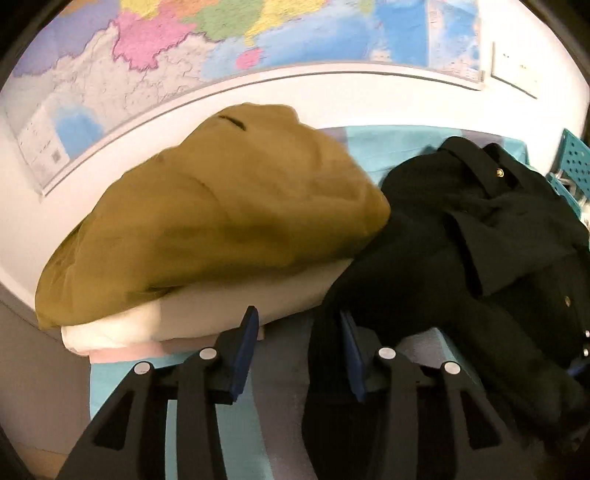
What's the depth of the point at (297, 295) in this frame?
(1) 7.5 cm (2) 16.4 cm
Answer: (2) 16.4 cm
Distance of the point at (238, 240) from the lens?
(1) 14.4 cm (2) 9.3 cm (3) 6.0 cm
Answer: (1) 14.4 cm
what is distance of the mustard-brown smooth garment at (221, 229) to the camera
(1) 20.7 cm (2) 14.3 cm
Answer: (2) 14.3 cm
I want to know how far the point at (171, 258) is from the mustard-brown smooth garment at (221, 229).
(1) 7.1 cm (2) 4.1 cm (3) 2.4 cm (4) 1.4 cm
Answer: (2) 4.1 cm
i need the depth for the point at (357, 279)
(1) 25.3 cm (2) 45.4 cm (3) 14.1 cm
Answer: (3) 14.1 cm
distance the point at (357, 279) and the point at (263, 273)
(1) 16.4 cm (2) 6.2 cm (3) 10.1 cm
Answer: (2) 6.2 cm
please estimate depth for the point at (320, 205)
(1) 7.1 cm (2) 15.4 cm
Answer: (2) 15.4 cm
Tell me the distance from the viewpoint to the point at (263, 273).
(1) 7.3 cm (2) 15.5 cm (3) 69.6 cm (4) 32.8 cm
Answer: (2) 15.5 cm
